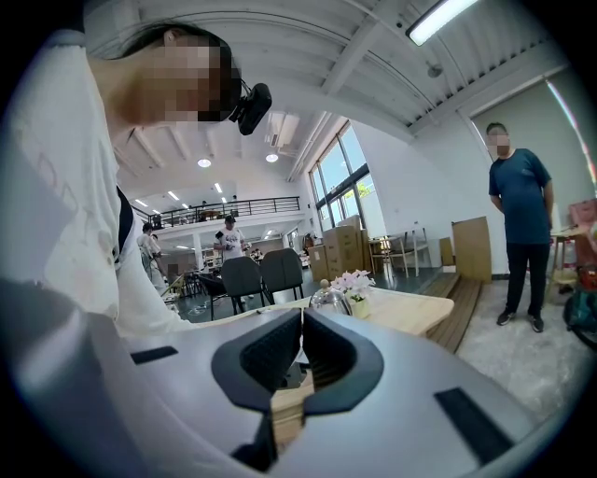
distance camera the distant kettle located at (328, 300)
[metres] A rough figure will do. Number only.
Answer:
0.38
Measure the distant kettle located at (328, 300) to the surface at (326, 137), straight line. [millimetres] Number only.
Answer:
5644
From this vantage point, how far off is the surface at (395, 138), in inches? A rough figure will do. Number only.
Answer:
91
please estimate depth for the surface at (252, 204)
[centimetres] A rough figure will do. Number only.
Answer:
625
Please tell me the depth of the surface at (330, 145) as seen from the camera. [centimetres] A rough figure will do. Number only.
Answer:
477
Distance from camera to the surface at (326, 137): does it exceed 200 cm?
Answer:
Yes
